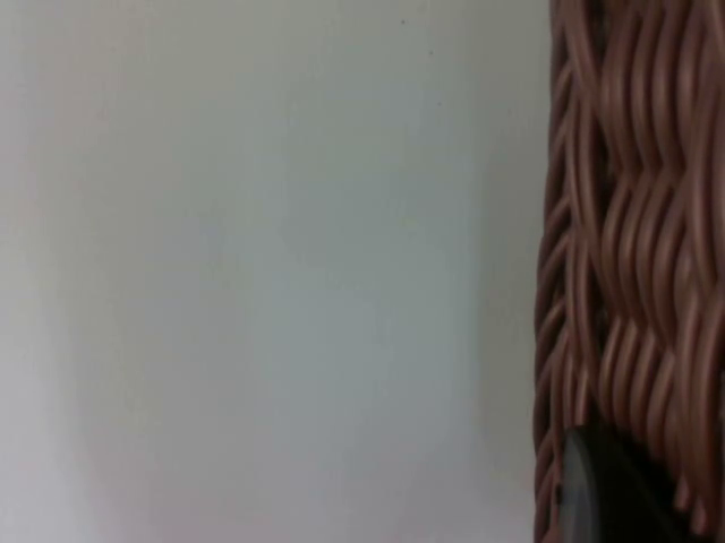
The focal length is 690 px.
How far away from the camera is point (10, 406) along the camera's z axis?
0.742 ft

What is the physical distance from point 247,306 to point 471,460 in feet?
0.423

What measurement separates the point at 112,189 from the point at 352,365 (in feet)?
0.366

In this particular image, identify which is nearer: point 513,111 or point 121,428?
point 121,428

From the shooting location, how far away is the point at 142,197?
0.758 feet

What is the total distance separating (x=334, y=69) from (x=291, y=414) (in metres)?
0.130

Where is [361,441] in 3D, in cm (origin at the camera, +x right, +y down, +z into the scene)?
(-0.2, 6.5, 28.5)

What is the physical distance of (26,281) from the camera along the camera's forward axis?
22.1 centimetres

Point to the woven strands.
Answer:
(636,260)

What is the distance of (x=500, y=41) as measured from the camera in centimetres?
27.7

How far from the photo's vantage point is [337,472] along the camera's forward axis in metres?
0.283

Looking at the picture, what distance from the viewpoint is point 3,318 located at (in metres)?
0.221

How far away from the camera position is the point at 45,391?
0.755 ft

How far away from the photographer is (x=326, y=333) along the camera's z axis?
0.269 meters

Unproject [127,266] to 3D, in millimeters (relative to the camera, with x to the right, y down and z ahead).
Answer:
(-80, -6, 233)

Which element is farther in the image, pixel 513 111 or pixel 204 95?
pixel 513 111

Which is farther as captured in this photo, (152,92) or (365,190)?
(365,190)

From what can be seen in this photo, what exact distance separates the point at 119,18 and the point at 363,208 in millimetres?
104
